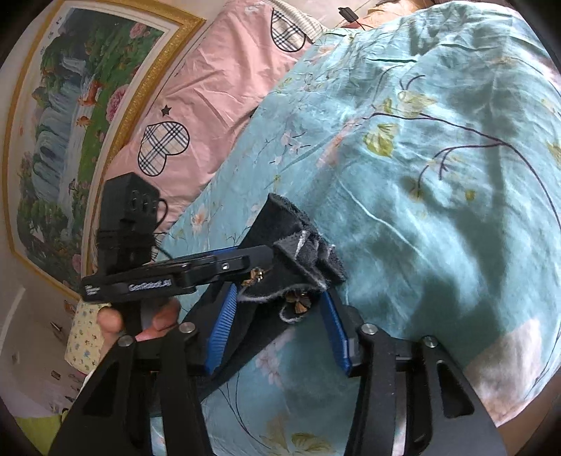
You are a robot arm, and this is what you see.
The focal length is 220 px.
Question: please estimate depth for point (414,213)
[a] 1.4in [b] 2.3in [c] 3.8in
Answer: [c]

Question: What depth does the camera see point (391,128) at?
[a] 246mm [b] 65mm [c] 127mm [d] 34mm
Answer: [c]

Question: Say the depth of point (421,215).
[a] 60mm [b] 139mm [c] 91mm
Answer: [c]

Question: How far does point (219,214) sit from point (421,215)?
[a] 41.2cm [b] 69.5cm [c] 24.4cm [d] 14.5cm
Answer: [a]

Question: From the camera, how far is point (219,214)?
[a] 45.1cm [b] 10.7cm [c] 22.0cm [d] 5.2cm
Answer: [a]

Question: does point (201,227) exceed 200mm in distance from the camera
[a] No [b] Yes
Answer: [b]

